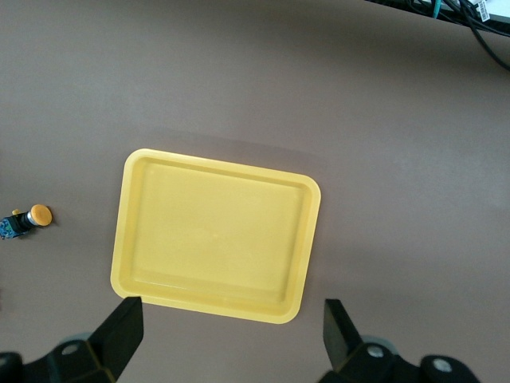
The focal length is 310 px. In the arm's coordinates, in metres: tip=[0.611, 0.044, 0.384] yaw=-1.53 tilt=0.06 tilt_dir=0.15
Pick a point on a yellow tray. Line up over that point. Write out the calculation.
Yellow tray: at (215, 235)
Going straight down, the gripper lands at: (250, 213)
Offset right in the image ≈ -0.063 m
Offset up in the image ≈ -0.039 m
Image right, in the arm's axes = (cos(yaw), sin(yaw)) = (cos(-1.53), sin(-1.53)) = (0.041, -0.999)
Image up, in the arm's axes = (-sin(yaw), cos(yaw)) = (0.999, 0.041)
Move = offset right × image right + offset up × image up = -0.063 × (0.041, -0.999) + (-0.039) × (0.999, 0.041) = (-0.042, 0.061) m
Target = tip + move = (0.611, 0.044) + (-0.042, 0.061) = (0.569, 0.105) m
Distance to move = √((-0.042)² + 0.061²) = 0.074 m
Lined up before moving (within 0.02 m)? 0.074 ≥ 0.02, so no
